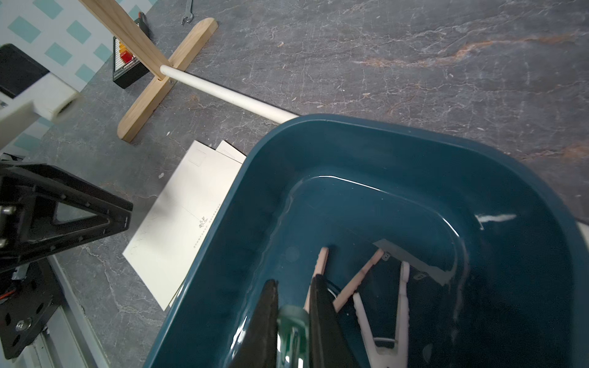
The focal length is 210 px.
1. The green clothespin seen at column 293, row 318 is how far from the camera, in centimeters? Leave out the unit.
7.4
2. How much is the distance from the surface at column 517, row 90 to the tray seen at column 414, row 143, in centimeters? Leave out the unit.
13.1
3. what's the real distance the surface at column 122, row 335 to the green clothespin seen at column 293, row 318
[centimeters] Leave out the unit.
22.8
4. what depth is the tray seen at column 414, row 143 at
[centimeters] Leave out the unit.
12.4
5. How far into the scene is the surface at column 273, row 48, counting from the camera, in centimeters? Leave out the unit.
28.0
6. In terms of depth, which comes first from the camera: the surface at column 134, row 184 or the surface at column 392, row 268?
surface at column 392, row 268
